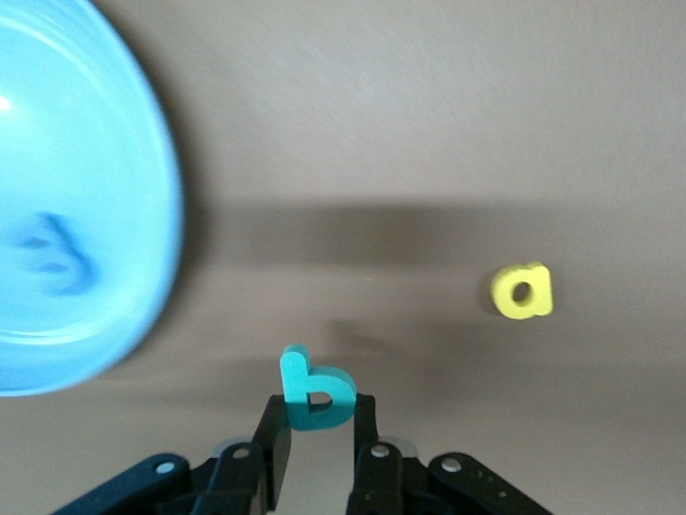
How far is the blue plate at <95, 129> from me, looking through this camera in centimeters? 18.0
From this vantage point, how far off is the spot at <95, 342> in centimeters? 19.6
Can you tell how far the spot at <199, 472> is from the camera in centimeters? 11.6
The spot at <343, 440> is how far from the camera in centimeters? 21.8
